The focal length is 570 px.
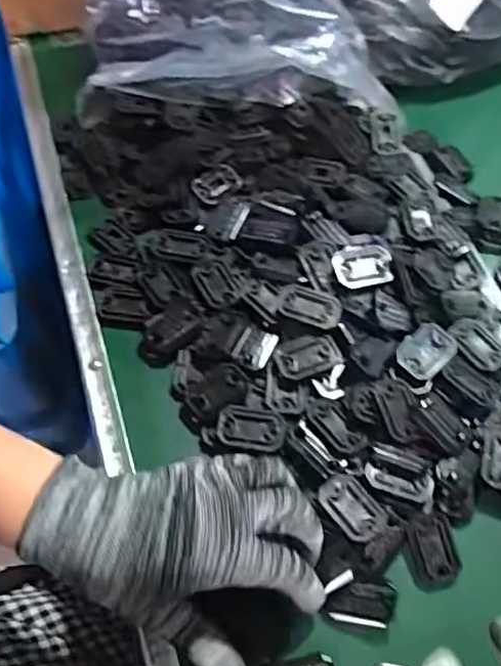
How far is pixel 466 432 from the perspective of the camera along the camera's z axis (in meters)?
0.354

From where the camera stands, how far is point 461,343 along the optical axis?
1.263ft

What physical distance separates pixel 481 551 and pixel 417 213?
25.7 centimetres

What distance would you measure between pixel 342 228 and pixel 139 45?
21.4 centimetres

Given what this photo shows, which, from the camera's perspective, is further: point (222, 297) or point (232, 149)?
point (232, 149)

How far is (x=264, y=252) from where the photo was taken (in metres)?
0.434

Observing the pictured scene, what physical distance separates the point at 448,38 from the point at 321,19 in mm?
129

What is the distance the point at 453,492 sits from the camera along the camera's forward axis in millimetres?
337

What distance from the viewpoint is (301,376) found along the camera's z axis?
0.376 metres

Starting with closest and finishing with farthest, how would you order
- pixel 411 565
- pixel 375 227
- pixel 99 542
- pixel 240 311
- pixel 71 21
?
pixel 99 542 < pixel 411 565 < pixel 240 311 < pixel 375 227 < pixel 71 21

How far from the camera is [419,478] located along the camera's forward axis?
338mm

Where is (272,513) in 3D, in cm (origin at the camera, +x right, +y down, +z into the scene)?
(1.1, 9.3, 28.2)

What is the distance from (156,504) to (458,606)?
0.189 meters

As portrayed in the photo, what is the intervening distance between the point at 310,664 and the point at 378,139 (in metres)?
0.409

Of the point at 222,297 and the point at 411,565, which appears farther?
the point at 222,297

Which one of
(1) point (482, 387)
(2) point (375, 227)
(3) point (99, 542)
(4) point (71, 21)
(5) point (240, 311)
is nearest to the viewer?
(3) point (99, 542)

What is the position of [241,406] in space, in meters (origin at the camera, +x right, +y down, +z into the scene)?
(-0.005, 0.049, 0.368)

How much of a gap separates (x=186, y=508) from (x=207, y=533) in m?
0.017

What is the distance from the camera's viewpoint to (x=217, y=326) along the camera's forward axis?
403mm

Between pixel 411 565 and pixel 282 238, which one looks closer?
pixel 411 565

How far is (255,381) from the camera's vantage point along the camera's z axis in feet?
1.269

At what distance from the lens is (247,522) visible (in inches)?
10.91

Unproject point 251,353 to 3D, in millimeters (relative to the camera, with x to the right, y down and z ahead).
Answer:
(2, 16, 391)
